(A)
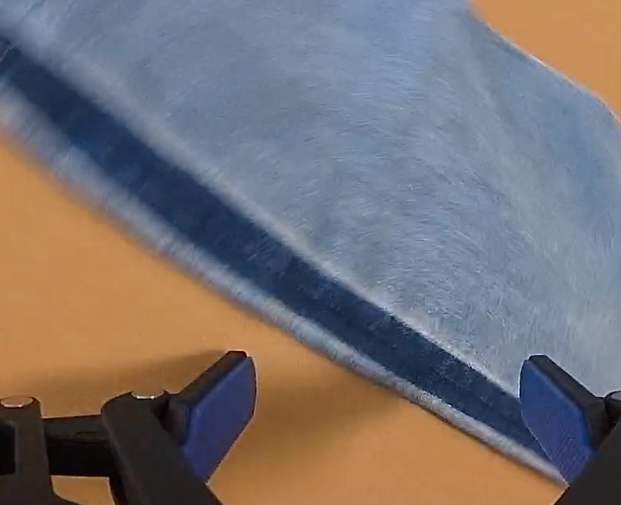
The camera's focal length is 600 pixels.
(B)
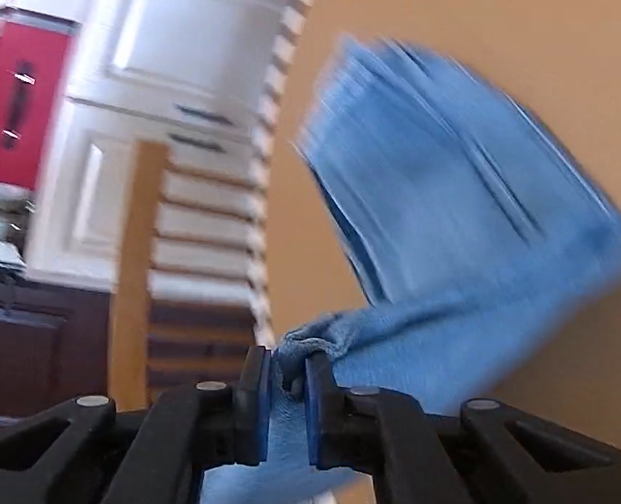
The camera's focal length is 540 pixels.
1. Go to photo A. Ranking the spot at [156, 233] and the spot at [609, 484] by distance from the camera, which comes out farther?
spot at [156, 233]
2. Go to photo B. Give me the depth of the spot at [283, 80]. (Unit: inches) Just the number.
27.7
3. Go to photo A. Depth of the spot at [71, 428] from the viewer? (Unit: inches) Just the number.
3.8
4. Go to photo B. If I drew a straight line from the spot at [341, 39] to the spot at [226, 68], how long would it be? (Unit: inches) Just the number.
28.2
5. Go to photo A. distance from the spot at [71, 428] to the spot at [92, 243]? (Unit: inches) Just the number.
2.7
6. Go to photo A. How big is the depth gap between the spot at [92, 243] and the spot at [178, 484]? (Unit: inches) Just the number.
3.1
